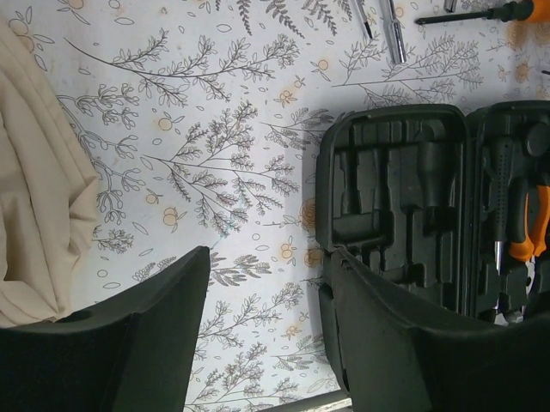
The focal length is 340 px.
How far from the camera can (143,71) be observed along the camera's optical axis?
0.744ft

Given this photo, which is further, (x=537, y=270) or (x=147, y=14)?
(x=537, y=270)

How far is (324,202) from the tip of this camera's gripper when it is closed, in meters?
0.12

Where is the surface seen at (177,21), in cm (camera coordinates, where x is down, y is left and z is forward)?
(-13.1, 6.9, 22.9)

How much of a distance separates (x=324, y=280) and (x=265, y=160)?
119 mm

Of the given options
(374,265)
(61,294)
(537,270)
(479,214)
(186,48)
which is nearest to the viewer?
(61,294)

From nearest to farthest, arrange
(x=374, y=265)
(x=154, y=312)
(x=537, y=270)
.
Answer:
(x=154, y=312) → (x=374, y=265) → (x=537, y=270)

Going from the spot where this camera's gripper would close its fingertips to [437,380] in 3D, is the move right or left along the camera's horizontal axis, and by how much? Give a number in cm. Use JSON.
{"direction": "right", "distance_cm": 3.2}

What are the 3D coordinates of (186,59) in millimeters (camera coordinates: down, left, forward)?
(-107, 64, 235)

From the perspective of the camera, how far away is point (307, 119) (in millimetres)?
273

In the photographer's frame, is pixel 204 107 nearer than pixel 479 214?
Yes

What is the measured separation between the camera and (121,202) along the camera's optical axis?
0.23 meters

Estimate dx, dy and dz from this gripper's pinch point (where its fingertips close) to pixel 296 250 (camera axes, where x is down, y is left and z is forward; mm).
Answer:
(15, -20, 139)

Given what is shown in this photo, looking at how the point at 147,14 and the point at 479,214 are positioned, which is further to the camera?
the point at 479,214

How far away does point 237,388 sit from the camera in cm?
29.0

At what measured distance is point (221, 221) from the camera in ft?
0.86

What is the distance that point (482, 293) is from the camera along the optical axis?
341mm

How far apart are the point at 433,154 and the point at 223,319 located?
23.7 cm

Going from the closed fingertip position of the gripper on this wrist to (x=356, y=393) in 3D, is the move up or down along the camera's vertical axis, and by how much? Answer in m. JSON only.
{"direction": "down", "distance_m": 0.040}

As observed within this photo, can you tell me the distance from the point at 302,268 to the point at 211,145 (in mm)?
130

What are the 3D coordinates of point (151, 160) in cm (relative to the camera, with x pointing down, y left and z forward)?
(-3.6, 8.9, 23.7)

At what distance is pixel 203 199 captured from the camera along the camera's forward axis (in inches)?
10.01

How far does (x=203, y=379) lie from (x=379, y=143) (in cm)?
25.0

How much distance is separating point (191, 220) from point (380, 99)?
19.2 centimetres

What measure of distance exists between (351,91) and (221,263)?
0.590 ft

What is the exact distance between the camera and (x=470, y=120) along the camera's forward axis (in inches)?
12.09

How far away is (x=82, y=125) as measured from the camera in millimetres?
219
